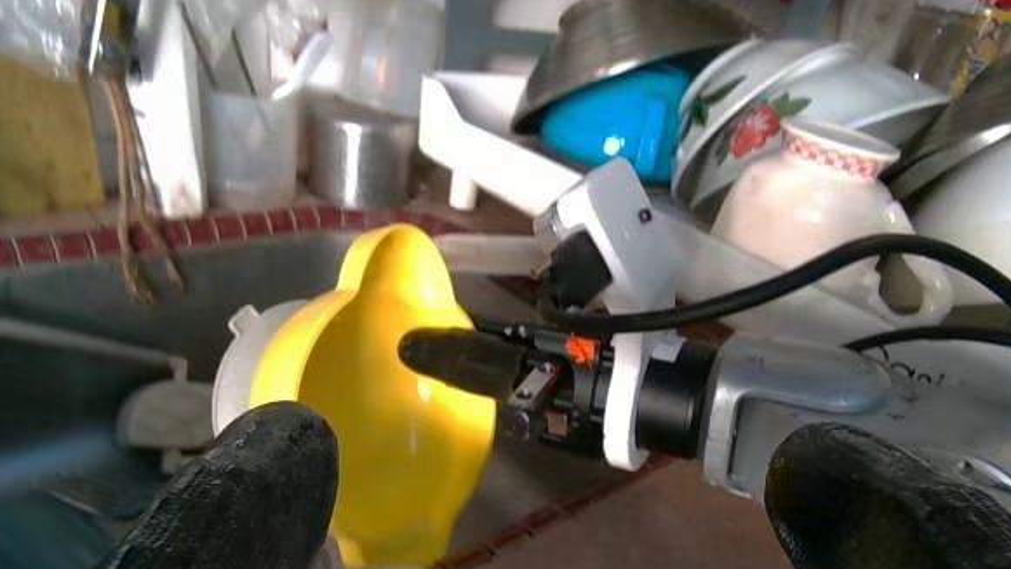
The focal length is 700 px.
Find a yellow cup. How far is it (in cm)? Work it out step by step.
Location: (415, 435)
Edge pixels: (325, 294), (456, 515)
Span in pixels = sqrt((456 - 325)^2 + (515 - 294)^2) = 257 px
Actual span: about 11.3 cm
Distance from the camera = focal length * actual span / span in pixels = 700 * 11.3 / 257 = 30.8 cm
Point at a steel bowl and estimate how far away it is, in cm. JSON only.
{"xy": [634, 23], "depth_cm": 50.3}
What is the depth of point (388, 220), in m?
0.567
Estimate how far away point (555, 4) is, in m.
0.620
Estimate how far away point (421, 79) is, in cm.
55.5
